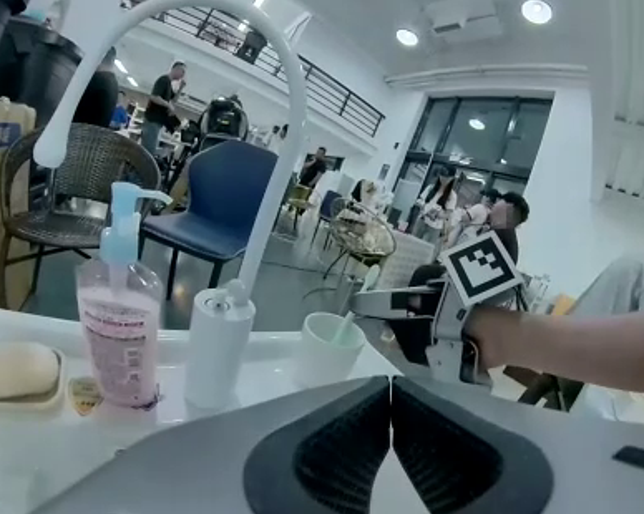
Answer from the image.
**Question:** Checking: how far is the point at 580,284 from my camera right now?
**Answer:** 2.49m

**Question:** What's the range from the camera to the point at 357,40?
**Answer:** 5.20m

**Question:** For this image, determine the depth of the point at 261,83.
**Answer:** 5.04m

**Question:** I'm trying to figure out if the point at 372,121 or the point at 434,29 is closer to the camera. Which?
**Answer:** The point at 434,29

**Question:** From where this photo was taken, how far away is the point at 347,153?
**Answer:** 6.32m

